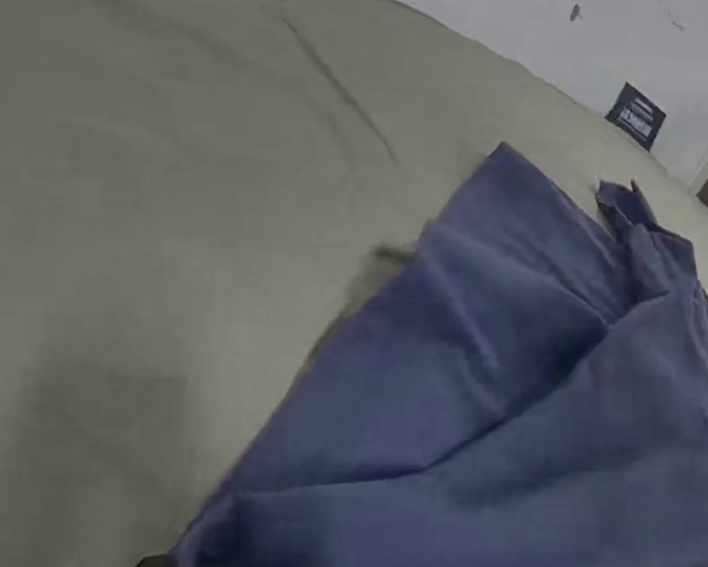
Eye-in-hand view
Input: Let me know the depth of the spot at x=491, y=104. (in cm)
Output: 53.0 centimeters.
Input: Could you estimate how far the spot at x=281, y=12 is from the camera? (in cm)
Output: 45.6 centimeters.
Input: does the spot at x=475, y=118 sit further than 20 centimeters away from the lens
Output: Yes.
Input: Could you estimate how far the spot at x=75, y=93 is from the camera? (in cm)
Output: 20.7 centimeters.
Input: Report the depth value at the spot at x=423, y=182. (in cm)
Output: 28.7 centimeters.
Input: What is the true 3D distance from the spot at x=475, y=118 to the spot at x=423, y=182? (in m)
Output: 0.197 meters.
